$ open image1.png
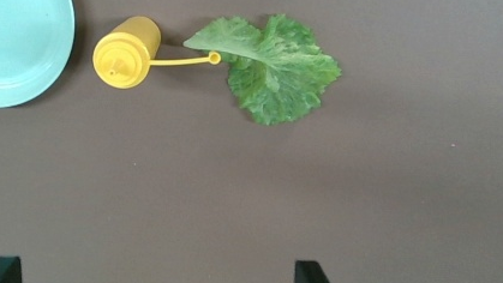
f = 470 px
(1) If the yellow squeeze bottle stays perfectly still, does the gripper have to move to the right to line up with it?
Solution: No
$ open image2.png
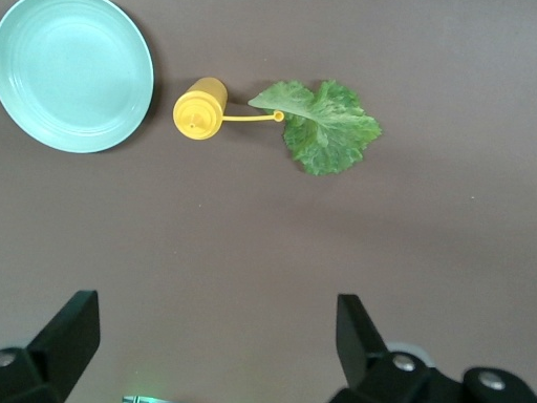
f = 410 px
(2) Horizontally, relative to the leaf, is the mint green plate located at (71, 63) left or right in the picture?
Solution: Left
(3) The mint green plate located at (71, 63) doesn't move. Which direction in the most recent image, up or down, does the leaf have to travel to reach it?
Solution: Up
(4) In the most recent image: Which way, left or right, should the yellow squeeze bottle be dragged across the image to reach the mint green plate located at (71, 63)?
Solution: Left
